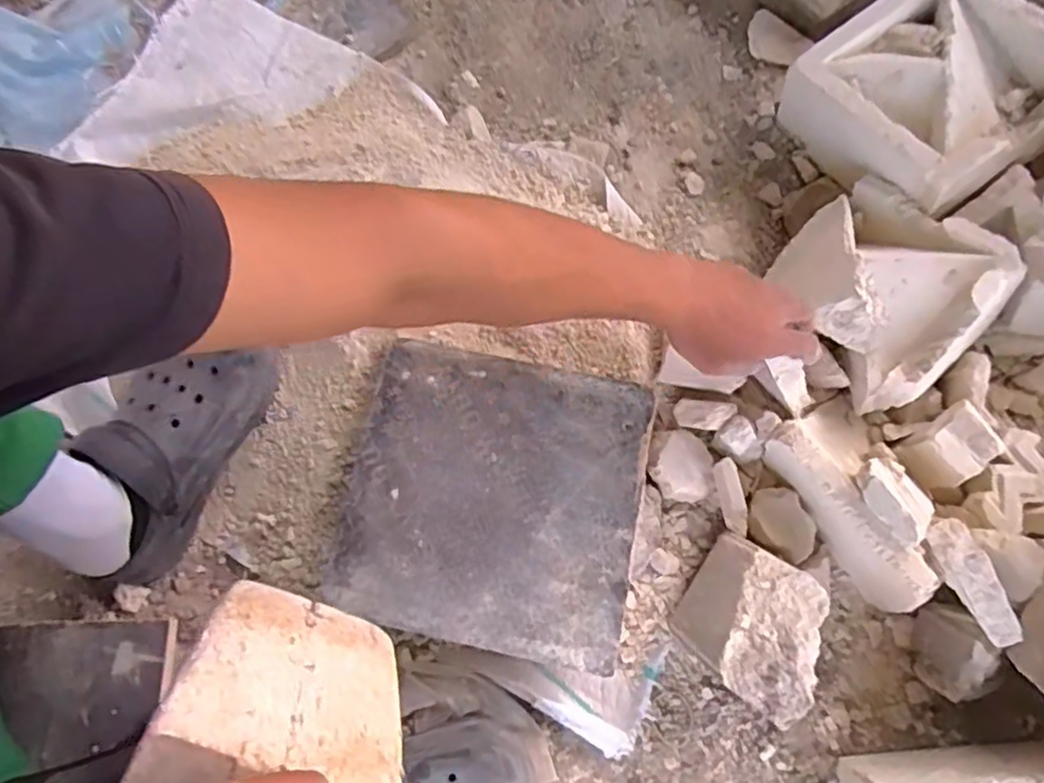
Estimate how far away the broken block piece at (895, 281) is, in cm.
59.9
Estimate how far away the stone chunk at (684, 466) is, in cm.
62.3
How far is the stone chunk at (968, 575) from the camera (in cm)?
52.8
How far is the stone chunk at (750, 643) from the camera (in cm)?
56.2
